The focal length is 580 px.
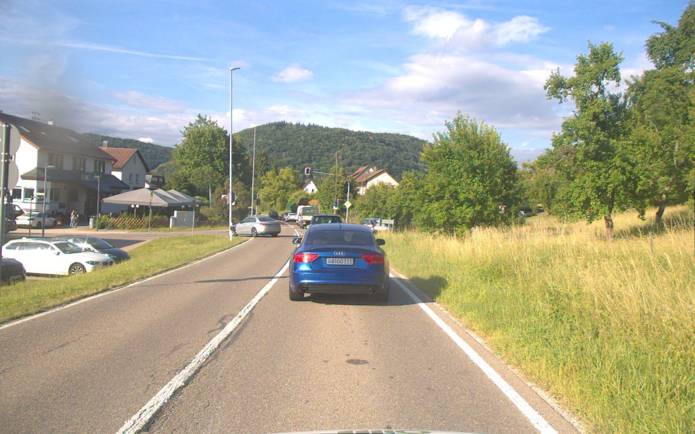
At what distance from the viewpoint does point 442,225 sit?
29468mm

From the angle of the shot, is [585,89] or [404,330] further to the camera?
[585,89]

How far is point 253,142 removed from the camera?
6053cm

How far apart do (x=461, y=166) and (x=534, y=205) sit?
51085 millimetres

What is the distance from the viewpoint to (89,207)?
64662mm

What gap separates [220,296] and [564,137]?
18.1 m

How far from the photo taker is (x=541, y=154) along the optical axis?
27.9 meters

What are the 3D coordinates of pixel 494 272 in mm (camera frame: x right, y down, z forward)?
(3476, 1397, 14408)

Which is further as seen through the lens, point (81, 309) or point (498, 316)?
point (81, 309)

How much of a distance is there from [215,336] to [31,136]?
58.5 metres

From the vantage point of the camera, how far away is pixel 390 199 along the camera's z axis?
63.0 meters

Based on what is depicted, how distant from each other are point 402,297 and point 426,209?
1945 cm

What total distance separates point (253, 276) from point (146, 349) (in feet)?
26.7

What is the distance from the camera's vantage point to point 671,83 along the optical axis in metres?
33.3

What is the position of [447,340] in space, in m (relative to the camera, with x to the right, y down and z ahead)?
(1.17, 1.50, 7.25)

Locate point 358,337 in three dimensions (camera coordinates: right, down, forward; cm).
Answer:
(6, 150, 739)

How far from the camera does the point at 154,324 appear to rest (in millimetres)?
8043

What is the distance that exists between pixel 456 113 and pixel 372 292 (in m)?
23.0

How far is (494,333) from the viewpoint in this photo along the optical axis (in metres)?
7.61

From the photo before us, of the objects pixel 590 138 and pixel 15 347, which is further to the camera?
pixel 590 138

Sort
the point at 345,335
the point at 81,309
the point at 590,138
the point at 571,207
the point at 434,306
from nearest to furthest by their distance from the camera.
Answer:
the point at 345,335, the point at 81,309, the point at 434,306, the point at 590,138, the point at 571,207

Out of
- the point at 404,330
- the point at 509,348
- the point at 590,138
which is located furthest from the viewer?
the point at 590,138

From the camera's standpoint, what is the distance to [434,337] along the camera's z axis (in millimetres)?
7527
